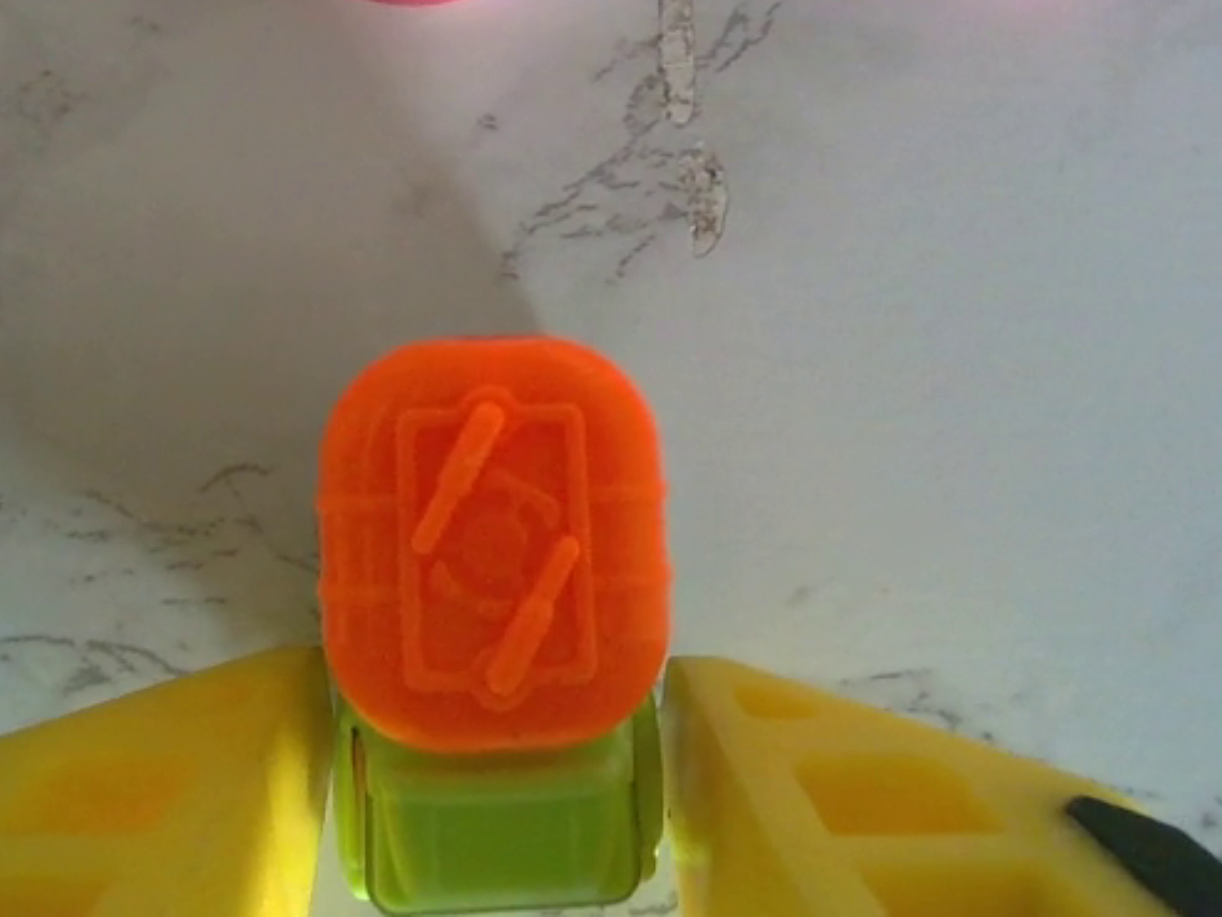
Do you know how wide the orange-topped green block seen at (493, 550) is, in mm? Number only.

26

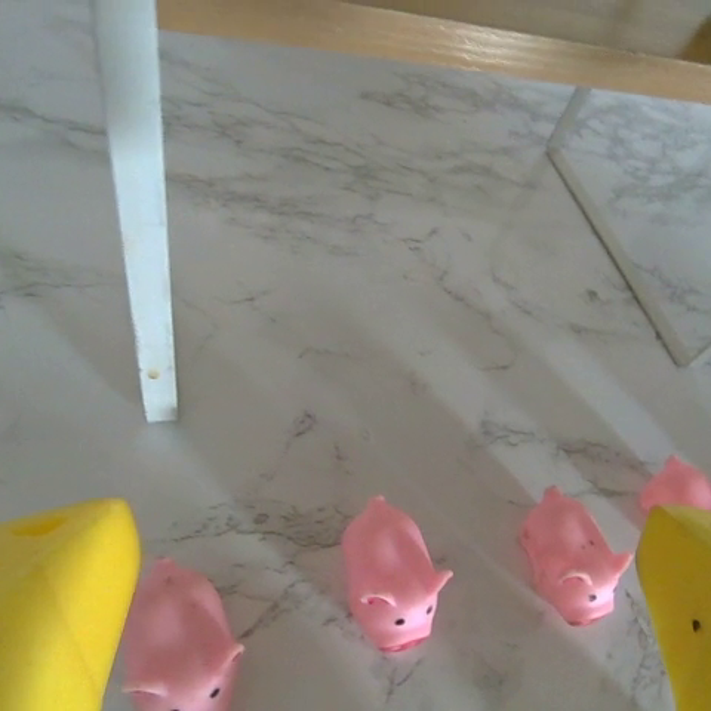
Do you know how wide the pink pig seen at (393, 581) is, in mm? Number only.

31

